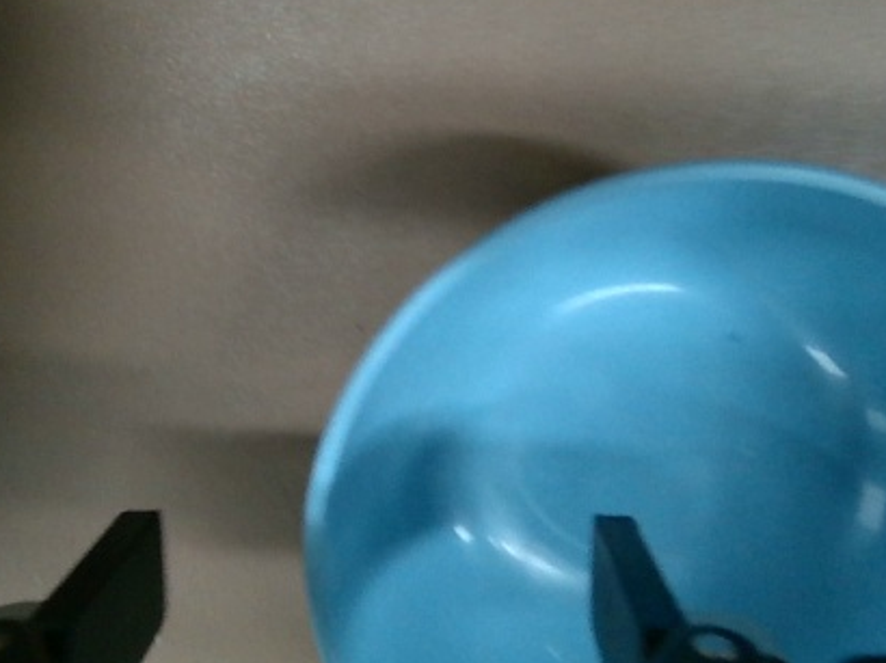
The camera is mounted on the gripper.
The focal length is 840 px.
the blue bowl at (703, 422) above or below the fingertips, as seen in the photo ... Above.
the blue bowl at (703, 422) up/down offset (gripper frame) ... Up: 2.7 cm.
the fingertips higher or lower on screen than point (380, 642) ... Higher.
